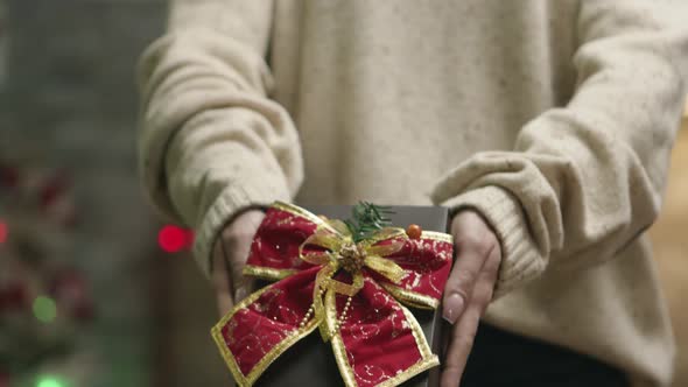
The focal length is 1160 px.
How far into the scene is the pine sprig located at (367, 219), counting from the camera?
approx. 1.034 meters
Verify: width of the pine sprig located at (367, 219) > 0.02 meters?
yep
